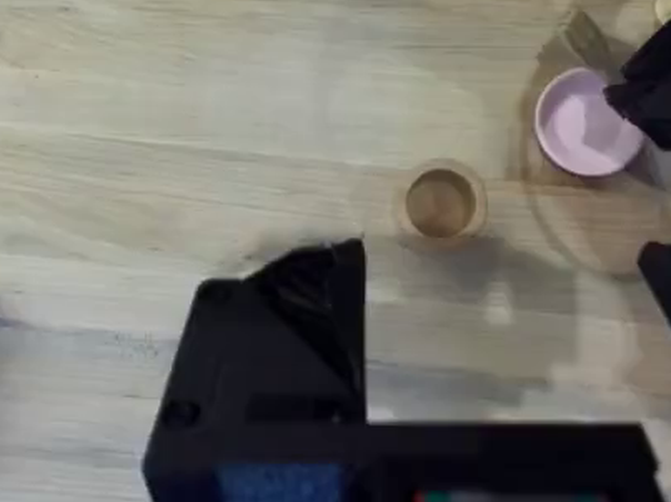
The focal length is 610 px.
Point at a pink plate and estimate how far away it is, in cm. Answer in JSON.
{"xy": [591, 140], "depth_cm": 43.7}
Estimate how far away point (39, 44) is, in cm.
45.5
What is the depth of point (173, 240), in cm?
43.7
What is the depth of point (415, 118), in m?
0.45
